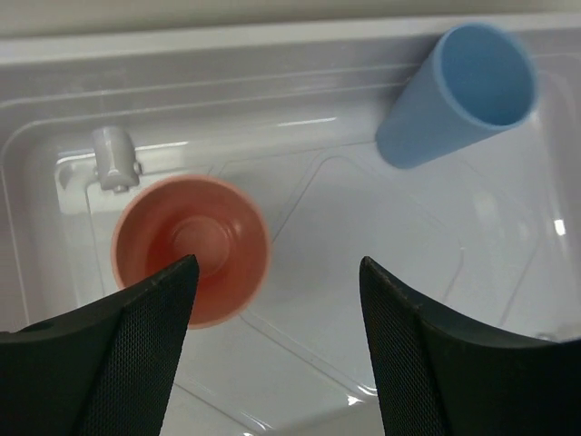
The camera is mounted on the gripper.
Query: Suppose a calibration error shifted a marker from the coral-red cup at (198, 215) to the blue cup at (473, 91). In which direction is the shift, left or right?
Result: right
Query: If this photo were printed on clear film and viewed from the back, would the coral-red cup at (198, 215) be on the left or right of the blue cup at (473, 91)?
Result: right
